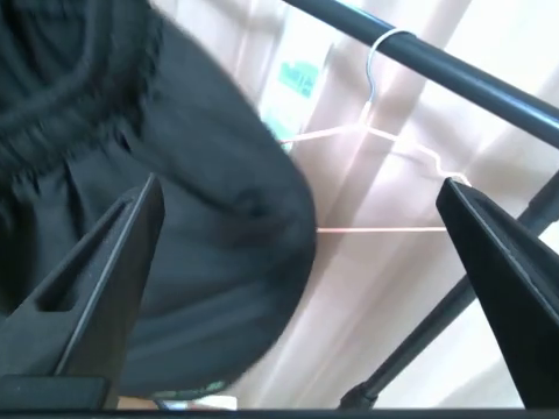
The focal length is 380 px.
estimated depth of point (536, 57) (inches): 17
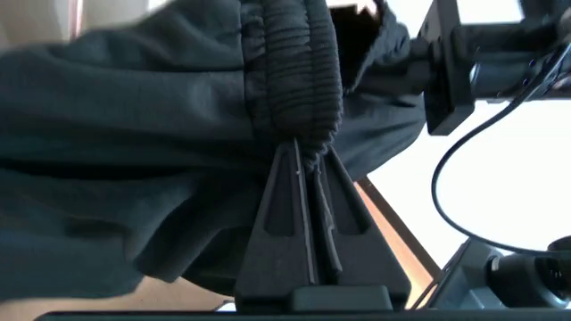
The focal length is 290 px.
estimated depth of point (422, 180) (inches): 60
